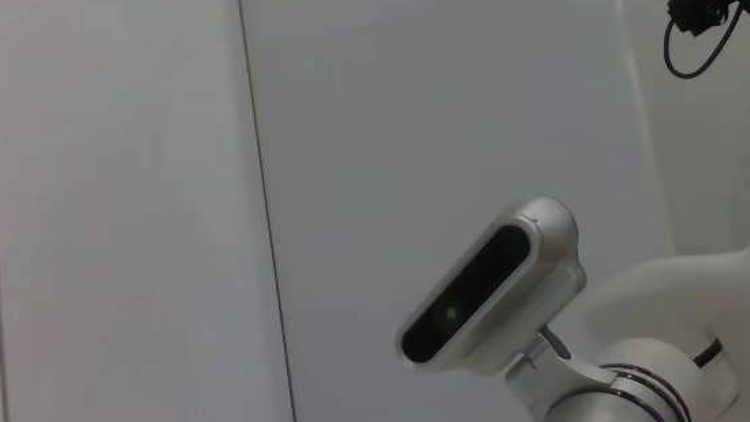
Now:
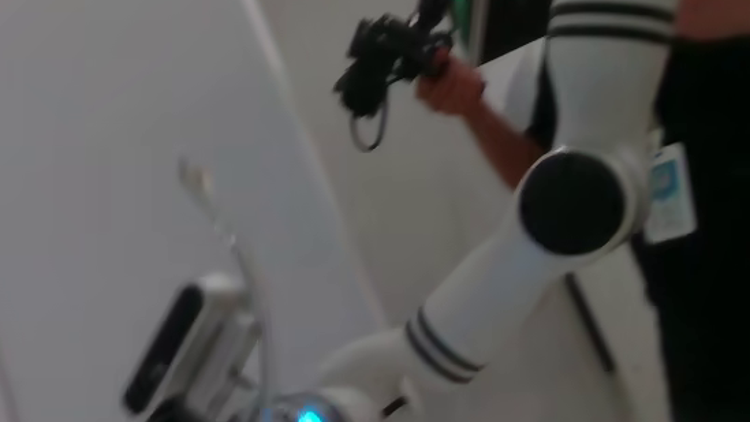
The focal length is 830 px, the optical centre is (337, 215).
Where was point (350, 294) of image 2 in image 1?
[646, 216]
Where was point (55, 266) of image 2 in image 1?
[337, 126]
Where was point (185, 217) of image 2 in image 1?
[477, 99]
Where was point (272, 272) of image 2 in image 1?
[560, 174]
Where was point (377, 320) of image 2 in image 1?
[671, 251]
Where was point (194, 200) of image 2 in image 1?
[491, 82]
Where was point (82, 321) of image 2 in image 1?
[353, 186]
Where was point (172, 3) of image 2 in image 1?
out of view
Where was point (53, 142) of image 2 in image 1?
out of view
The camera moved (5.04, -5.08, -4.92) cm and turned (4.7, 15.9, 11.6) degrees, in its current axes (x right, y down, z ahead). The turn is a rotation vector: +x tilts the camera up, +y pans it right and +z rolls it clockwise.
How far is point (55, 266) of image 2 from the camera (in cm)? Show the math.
Same point in image 1: (337, 126)
Lens distortion: small
With the camera's turn undone = (337, 126) rotated by (-4.7, -15.9, -11.6) degrees = (91, 218)
Parallax in y = 218 - 266 = -48 px
Pixels from centre = 218 - 215 = 3 px
Depth = (focal length × move down - pixels from centre × move ahead) / parallax = (830 × (-5.08) - 3 × (-4.92)) / (-48) = (-4216.4 - (-14.76)) / (-48) = -4201.64 / (-48) = 87.5 cm
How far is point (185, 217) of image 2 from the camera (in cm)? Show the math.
Same point in image 1: (477, 99)
Lens distortion: small
With the camera's turn undone = (477, 99) rotated by (-4.7, -15.9, -11.6) degrees = (227, 166)
Parallax in y = 166 - 217 = -51 px
Pixels from centre = 166 - 215 = -49 px
Depth = (focal length × move down - pixels from centre × move ahead) / parallax = (830 × (-5.08) - (-49) × (-4.92)) / (-51) = (-4216.4 - 241.08) / (-51) = -4457.48 / (-51) = 87.4 cm
